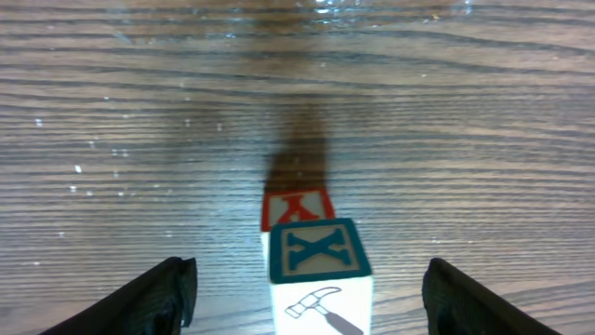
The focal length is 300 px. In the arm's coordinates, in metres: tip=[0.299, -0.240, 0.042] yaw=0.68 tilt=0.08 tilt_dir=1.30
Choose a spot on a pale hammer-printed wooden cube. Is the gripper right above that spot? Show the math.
Pale hammer-printed wooden cube: pixel (319, 264)
Spot straight below the gripper: (295, 275)
Gap right in the picture ~ 0.007 m
Gap up in the picture ~ 0.006 m
Picture right, in the arm's axes = (cos(yaw), sin(yaw)) = (cos(0.68), sin(0.68)) = (0.778, 0.629)
Picture up, in the arm's axes = (-sin(yaw), cos(yaw)) = (-0.629, 0.778)
Move = gap right * picture right + gap up * picture up = 0.007 * (0.778, 0.629) + 0.006 * (-0.629, 0.778) = (0.002, 0.009) m
New position = tip + move = (0.299, -0.240) + (0.002, 0.009) = (0.301, -0.231) m
Distance to move = sqrt(0.002**2 + 0.009**2) = 0.009 m
Lined up (within 0.02 m)? 0.009 < 0.02, so yes
